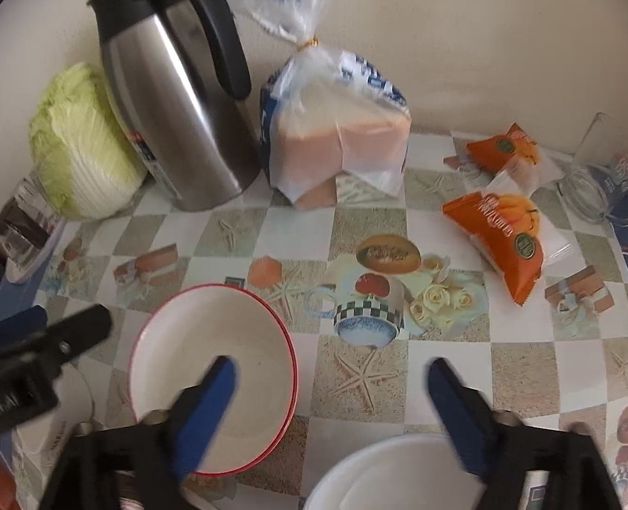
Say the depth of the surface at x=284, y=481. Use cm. 15.4cm.
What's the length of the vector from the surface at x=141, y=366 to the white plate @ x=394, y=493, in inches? 7.0in.
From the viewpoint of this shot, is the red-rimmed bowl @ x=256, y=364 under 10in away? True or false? True.
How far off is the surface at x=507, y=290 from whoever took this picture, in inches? 7.9in.
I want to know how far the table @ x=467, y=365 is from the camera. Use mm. 177mm.
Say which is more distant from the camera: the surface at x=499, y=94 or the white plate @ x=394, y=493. The surface at x=499, y=94.
